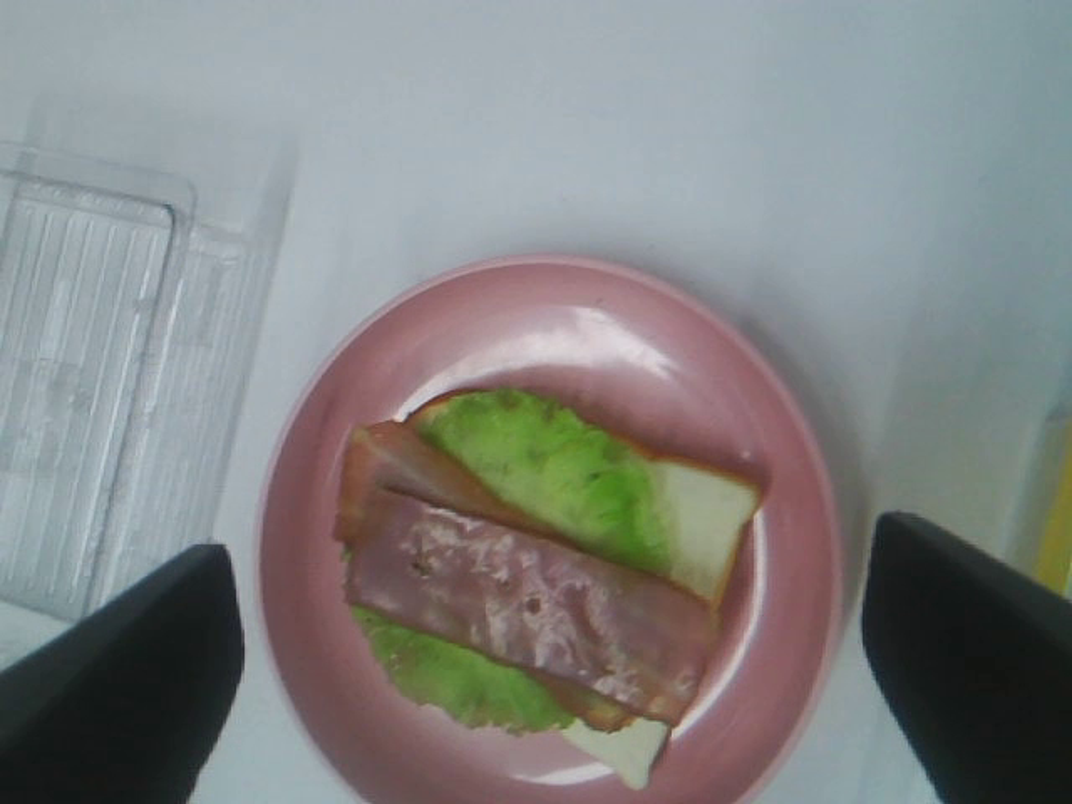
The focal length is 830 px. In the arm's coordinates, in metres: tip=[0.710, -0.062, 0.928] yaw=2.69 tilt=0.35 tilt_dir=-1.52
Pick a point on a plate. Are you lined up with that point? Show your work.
Plate: at (593, 334)
Spot straight below the gripper: (610, 436)
Gap right in the picture ≈ -0.008 m
Gap up in the picture ≈ 0.035 m
Picture right, in the arm's axes = (cos(yaw), sin(yaw)) = (cos(2.69), sin(2.69)) = (-0.900, 0.436)
Picture up, in the arm's axes = (-sin(yaw), cos(yaw)) = (-0.436, -0.900)
Move = gap right · picture right + gap up · picture up = -0.008 · (-0.900, 0.436) + 0.035 · (-0.436, -0.900) = (-0.008, -0.035) m
New position = tip + move = (0.710, -0.062) + (-0.008, -0.035) = (0.702, -0.097) m
Distance to move = √((-0.008)² + (-0.035)²) = 0.036 m
Lined up (within 0.02 m)? 0.036 ≥ 0.02, so no
